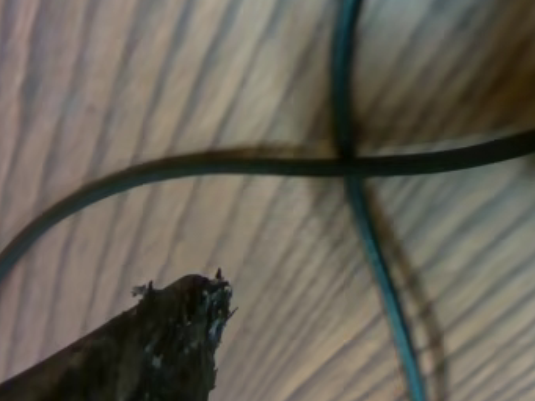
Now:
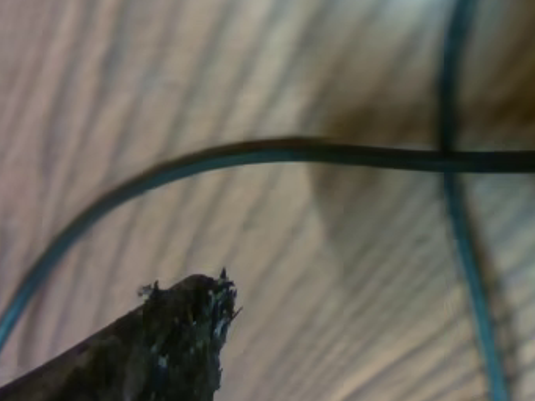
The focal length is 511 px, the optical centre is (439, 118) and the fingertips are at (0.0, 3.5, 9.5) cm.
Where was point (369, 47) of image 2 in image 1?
[266, 61]
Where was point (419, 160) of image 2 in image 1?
[327, 167]
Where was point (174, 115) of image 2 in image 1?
[96, 137]
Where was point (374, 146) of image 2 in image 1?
[283, 155]
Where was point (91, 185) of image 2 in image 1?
[26, 208]
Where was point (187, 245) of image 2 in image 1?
[124, 259]
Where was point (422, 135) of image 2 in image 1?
[325, 143]
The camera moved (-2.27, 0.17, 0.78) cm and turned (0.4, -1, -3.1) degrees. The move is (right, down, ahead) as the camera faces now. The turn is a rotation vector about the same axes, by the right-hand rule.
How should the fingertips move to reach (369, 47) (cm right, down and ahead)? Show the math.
Same point in image 1: (266, 61)
Lens distortion: small
With the camera's turn undone = (266, 61) rotated by (-0.4, 1, 3.1) degrees = (279, 56)
Shift in x = 279 - 369 = -90 px
Pixels from centre = 279 - 439 = -160 px
Depth = (focal length * move right - pixels from centre * move ahead) / shift = (511 * (-2.27) - (-160) * 0.78) / (-90) = (-1159.97 - (-124.8)) / (-90) = -1035.17 / (-90) = 11.5 cm
Right of the camera = (x - centre x) * depth / focal length = (369 - 439) * 11.5 / 511 = -1.6 cm
Down from the camera = (y - centre y) * depth / focal length = (47 - 118) * 11.5 / 511 = -1.6 cm
From the fingertips = (right, down, depth) - fingertips = (-1.6, -1.6, 11.5) - (0.0, 3.5, 9.5) = (-1.6, -5.1, 2.0) cm
Would closing now pinch that exact spot? no
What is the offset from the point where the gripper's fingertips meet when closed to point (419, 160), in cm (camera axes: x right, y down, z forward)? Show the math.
Same point in image 1: (327, 167)
Lens distortion: small
With the camera's turn undone = (327, 167) rotated by (-0.4, 1, 3.1) degrees = (334, 165)
Shift in x = 334 - 419 = -85 px
Pixels from centre = 334 - 439 = -105 px
Depth = (focal length * move right - pixels from centre * move ahead) / shift = (511 * (-2.27) - (-105) * 0.78) / (-85) = (-1159.97 - (-81.9)) / (-85) = -1078.07 / (-85) = 12.7 cm
Right of the camera = (x - centre x) * depth / focal length = (419 - 439) * 12.7 / 511 = -0.5 cm
Down from the camera = (y - centre y) * depth / focal length = (160 - 118) * 12.7 / 511 = 1.0 cm
From the fingertips = (right, down, depth) - fingertips = (-0.5, 1.0, 12.7) - (0.0, 3.5, 9.5) = (-0.5, -2.5, 3.2) cm
Would closing now pinch that exact spot? no
